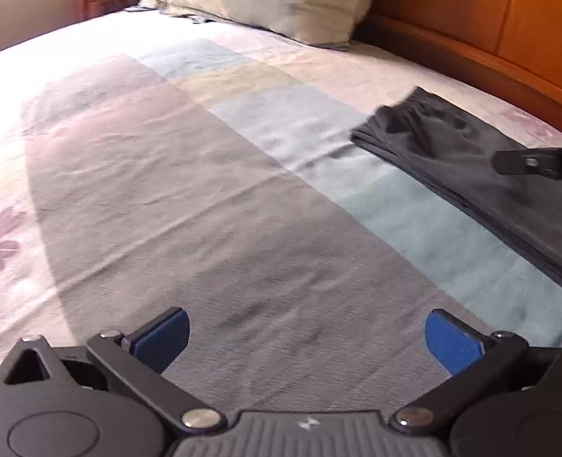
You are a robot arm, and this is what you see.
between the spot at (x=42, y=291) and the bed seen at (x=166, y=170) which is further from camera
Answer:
the bed seen at (x=166, y=170)
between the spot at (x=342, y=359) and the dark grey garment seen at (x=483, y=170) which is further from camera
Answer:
the dark grey garment seen at (x=483, y=170)
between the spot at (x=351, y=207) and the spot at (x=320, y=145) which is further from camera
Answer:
the spot at (x=320, y=145)
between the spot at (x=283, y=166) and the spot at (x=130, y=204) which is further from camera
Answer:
the spot at (x=283, y=166)
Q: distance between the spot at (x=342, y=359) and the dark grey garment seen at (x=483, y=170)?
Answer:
roughly 249 mm
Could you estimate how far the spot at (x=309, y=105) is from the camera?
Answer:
roughly 472 mm
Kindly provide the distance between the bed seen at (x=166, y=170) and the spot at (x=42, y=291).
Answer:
roughly 172 mm
